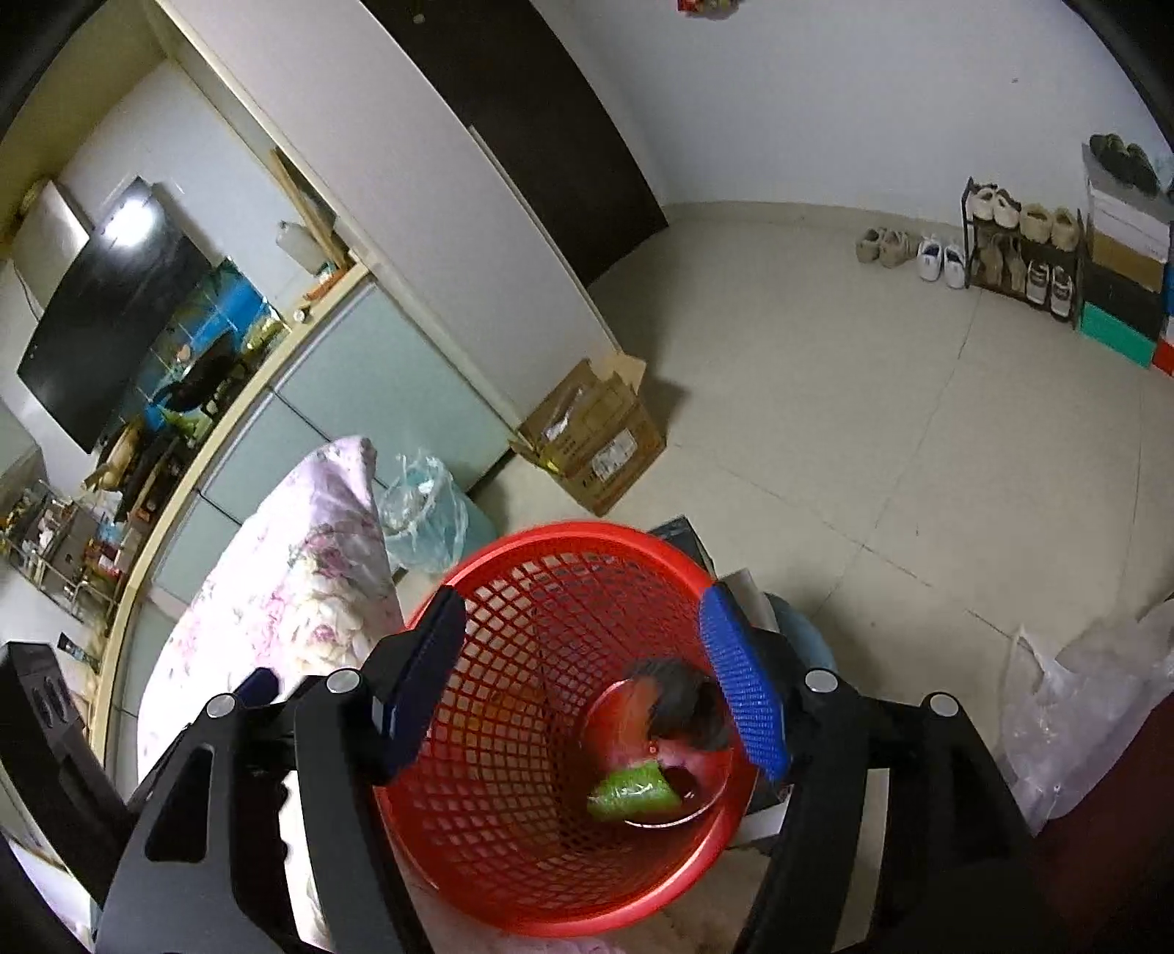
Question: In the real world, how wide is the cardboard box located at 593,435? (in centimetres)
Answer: Somewhere near 29 centimetres.

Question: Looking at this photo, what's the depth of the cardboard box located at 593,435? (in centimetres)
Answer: Somewhere near 100 centimetres.

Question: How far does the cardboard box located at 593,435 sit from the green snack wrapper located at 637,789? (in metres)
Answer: 0.82 metres or so.

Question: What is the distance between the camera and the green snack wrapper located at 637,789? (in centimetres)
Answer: About 25 centimetres from the camera.

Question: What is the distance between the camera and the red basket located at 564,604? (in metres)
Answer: About 0.27 metres from the camera.

